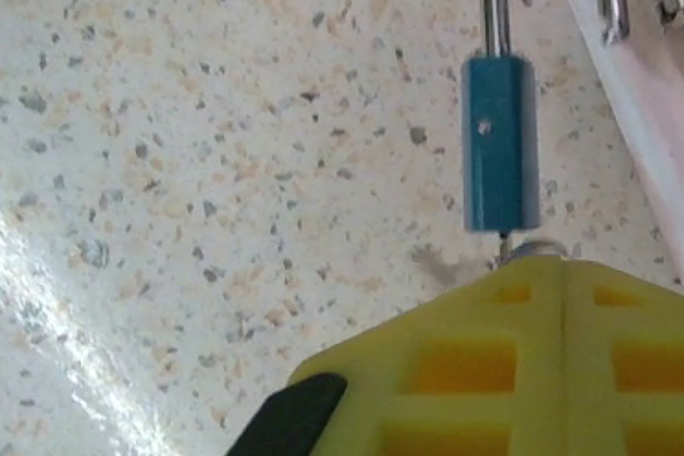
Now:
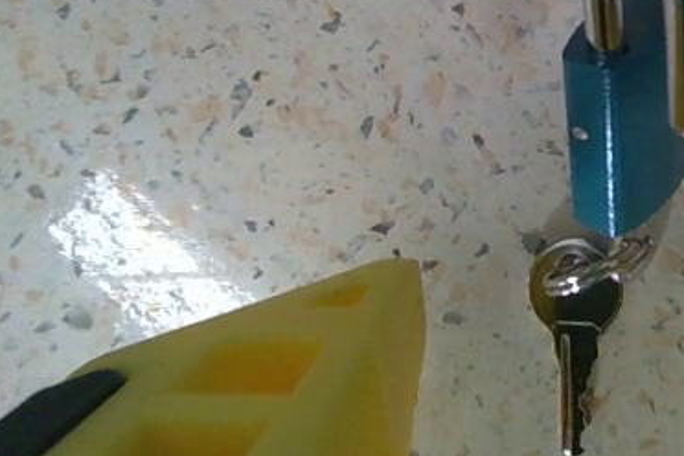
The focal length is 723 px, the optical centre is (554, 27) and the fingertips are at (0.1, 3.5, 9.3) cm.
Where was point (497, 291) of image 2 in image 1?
[382, 163]
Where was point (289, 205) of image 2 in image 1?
[240, 60]
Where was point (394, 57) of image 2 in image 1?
out of view
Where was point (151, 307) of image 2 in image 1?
[101, 108]
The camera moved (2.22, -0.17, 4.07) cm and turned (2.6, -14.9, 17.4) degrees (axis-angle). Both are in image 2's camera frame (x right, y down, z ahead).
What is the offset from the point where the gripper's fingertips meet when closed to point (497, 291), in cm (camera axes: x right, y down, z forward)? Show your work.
Match in image 1: (382, 163)
Lens distortion: small
Corrected for the turn = (382, 163) rotated by (-2.6, 14.9, -17.4) degrees = (622, 211)
Shift in x = 622 - 497 = 125 px
Pixels from centre = 622 - 554 = 68 px
Depth = (focal length * move right - pixels from centre * move ahead) / shift = (723 * 2.22 - 68 * 4.07) / 125 = (1605.06 - 276.76) / 125 = 1328.3 / 125 = 10.6 cm
Right of the camera = (x - centre x) * depth / focal length = (497 - 554) * 10.6 / 723 = -0.8 cm
Down from the camera = (y - centre y) * depth / focal length = (291 - 27) * 10.6 / 723 = 3.9 cm
From the fingertips = (right, down, depth) - fingertips = (-0.8, 3.9, 10.6) - (0.1, 3.5, 9.3) = (-0.9, 0.4, 1.3) cm
Would closing now pinch that exact spot? maybe
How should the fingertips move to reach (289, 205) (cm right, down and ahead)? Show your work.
Match in image 1: (240, 60)
Lens distortion: small
Corrected for the turn = (240, 60) rotated by (-2.6, 14.9, -17.4) degrees = (468, 149)
Shift in x = 468 - 289 = 179 px
Pixels from centre = 468 - 554 = -86 px
Depth = (focal length * move right - pixels from centre * move ahead) / shift = (723 * 2.22 - (-86) * 4.07) / 179 = (1605.06 - (-350.02)) / 179 = 1955.08 / 179 = 10.9 cm
Right of the camera = (x - centre x) * depth / focal length = (289 - 554) * 10.9 / 723 = -4.0 cm
Down from the camera = (y - centre y) * depth / focal length = (205 - 27) * 10.9 / 723 = 2.7 cm
From the fingertips = (right, down, depth) - fingertips = (-4.0, 2.7, 10.9) - (0.1, 3.5, 9.3) = (-4.1, -0.8, 1.6) cm
Would closing now pinch that exact spot? no
